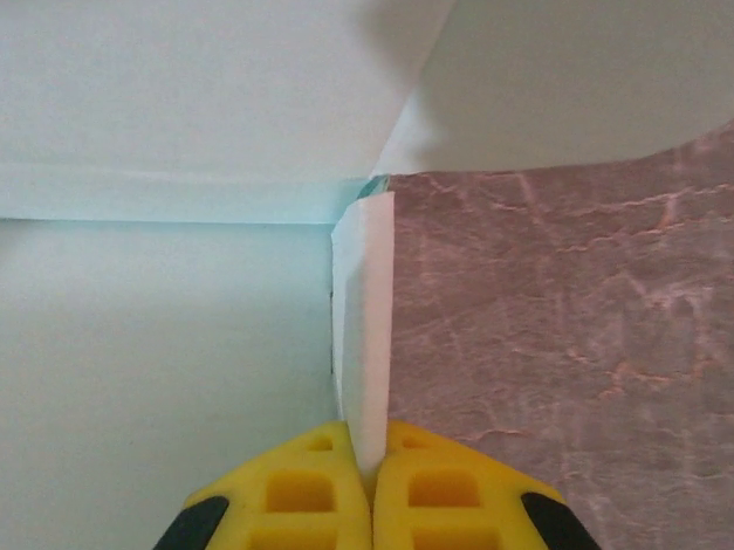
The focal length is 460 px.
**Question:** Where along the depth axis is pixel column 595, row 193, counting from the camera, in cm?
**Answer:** About 13.8 cm.

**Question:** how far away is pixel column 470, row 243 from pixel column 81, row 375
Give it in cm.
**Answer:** About 9.9 cm.

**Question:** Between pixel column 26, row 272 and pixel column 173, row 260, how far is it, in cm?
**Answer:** About 2.9 cm.

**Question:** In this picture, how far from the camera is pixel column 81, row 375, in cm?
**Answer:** About 9.9 cm.

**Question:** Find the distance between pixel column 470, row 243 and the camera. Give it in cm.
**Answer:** About 12.6 cm.

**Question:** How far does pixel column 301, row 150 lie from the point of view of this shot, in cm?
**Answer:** About 11.0 cm.

